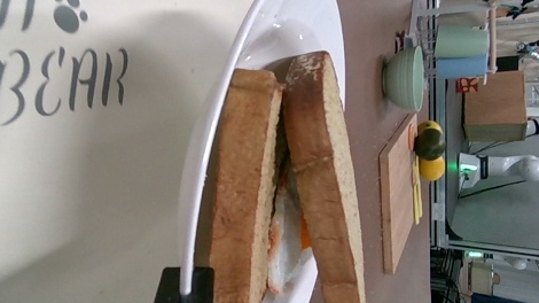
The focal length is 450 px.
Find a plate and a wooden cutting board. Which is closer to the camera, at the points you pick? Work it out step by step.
Plate: pixel (294, 20), depth ≈ 22.7 cm
Wooden cutting board: pixel (396, 157), depth ≈ 82.9 cm
Comparison: 22.7 < 82.9
Closer to the camera: plate
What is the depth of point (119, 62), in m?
0.235
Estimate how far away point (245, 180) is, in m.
0.176
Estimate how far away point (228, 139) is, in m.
0.181
